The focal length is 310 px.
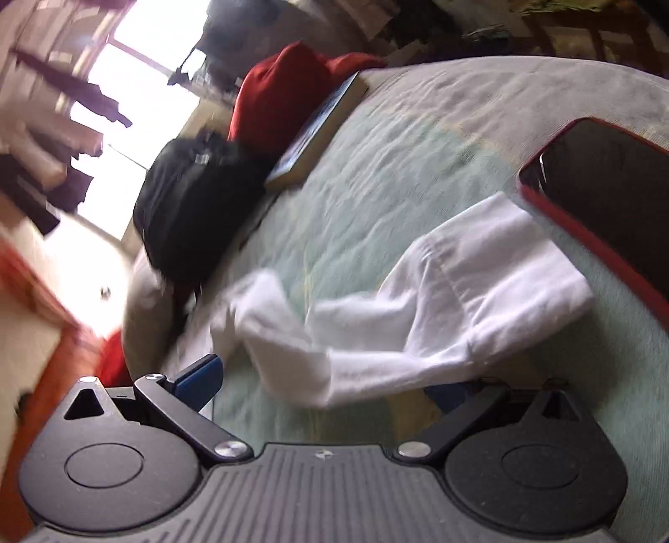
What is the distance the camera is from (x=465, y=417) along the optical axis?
69 mm

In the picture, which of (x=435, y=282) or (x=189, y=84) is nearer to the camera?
(x=435, y=282)

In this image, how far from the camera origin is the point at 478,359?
0.095m

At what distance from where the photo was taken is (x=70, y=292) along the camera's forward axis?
1787 mm

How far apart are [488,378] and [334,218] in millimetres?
232

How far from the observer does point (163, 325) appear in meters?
0.799

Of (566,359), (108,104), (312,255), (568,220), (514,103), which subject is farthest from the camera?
(108,104)

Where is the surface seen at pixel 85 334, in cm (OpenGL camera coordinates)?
(-156.3, -31.3, -158.7)

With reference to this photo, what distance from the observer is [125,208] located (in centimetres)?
237.2

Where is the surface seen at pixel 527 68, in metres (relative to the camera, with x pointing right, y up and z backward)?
(0.193, 0.207, -0.191)

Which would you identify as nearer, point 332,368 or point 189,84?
point 332,368

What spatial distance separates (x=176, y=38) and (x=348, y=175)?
257.7 cm

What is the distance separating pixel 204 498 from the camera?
42mm

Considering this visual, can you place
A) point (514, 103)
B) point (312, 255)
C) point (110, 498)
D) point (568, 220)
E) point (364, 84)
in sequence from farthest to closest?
point (364, 84)
point (312, 255)
point (514, 103)
point (568, 220)
point (110, 498)

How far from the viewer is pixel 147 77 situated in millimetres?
1810

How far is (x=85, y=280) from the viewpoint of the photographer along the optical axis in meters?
1.975

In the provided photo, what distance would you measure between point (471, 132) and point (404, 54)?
188.1 centimetres

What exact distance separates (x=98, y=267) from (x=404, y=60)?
2817 mm

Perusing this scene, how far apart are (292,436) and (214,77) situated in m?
1.728

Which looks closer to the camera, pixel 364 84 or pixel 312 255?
pixel 312 255

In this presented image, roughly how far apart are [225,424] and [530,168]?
1.022 ft

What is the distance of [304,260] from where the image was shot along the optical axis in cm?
30.2

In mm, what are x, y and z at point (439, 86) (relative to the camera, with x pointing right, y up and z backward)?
(129, 223, -277)
